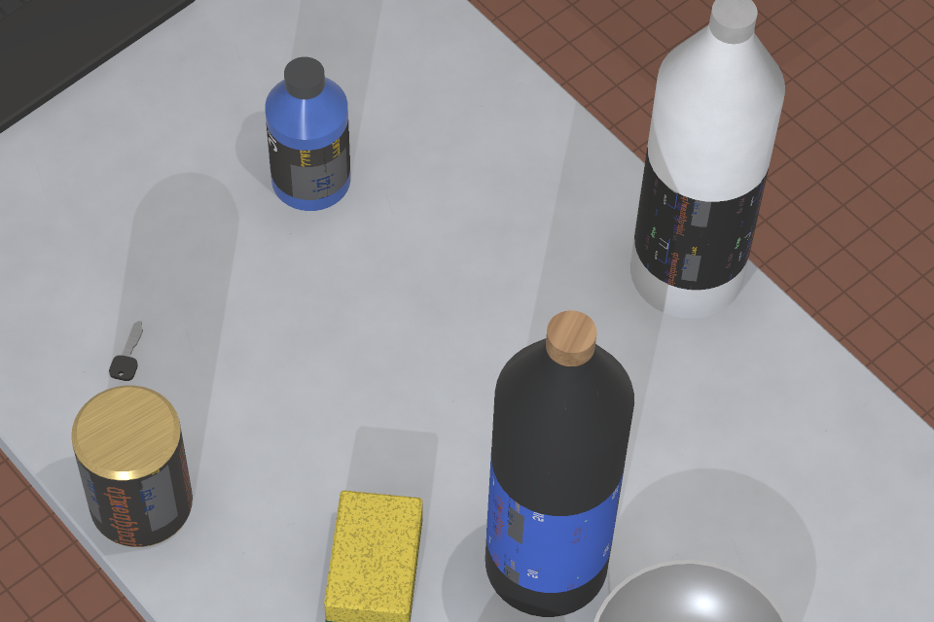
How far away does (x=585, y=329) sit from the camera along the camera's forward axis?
1.38m

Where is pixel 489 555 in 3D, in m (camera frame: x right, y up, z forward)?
(0.016, -0.170, 1.601)

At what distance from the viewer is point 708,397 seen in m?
1.71

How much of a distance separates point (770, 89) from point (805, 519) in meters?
0.32

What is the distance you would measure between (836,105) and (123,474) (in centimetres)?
155.3

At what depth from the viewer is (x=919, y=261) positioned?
108.79 inches

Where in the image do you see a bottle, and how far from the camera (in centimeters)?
(706, 165), 158.6 centimeters

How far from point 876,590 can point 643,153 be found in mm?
1274

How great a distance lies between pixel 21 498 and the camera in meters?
2.57

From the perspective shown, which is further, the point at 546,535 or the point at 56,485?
the point at 56,485

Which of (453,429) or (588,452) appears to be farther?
(453,429)

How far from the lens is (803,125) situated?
9.413 ft

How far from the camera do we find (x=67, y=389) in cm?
170.8

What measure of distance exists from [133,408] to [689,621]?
41.4cm

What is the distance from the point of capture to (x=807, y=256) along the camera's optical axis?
2765mm

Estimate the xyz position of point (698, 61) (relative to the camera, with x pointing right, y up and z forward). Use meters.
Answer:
(0.155, 0.167, 1.540)

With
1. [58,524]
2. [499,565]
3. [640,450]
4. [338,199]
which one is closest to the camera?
[499,565]

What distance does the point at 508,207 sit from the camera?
5.917 feet
